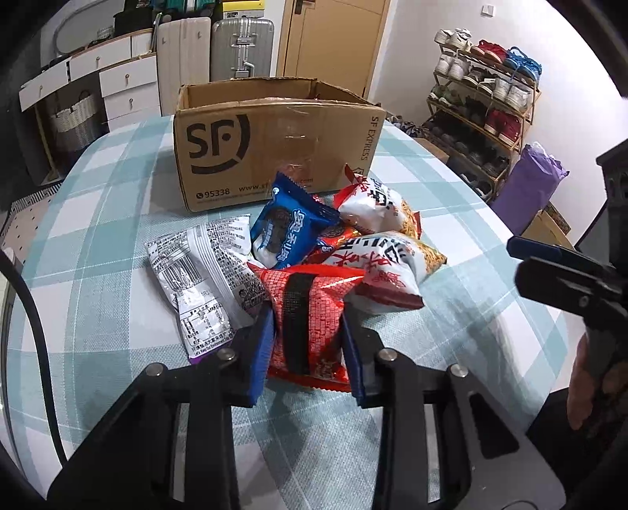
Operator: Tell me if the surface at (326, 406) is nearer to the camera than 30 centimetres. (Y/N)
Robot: Y
